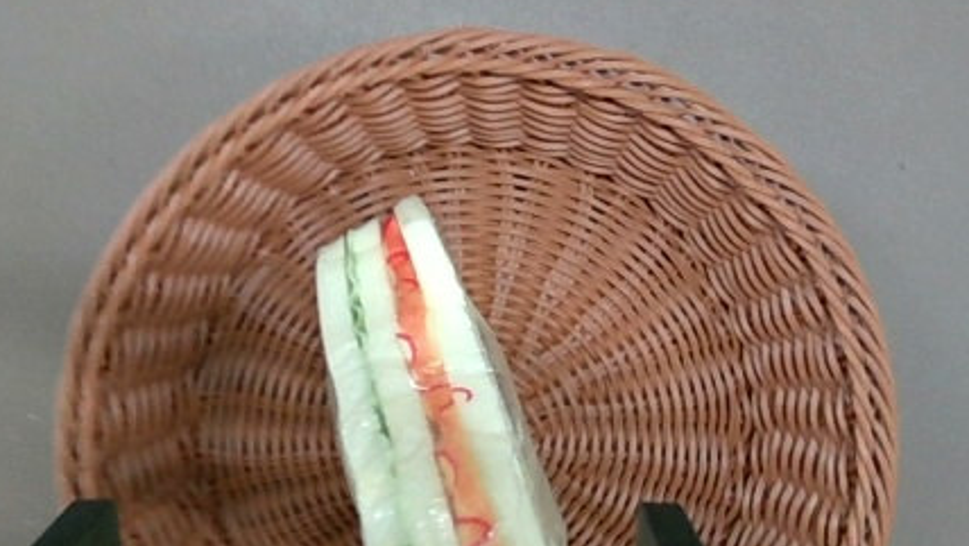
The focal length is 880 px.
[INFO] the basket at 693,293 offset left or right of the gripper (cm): right: 10.9
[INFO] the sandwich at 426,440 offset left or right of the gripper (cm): right: 0.6
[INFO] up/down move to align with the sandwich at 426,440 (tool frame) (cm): down: 2.4
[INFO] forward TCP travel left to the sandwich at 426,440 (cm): 9.3
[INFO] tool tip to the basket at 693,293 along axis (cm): 18.2
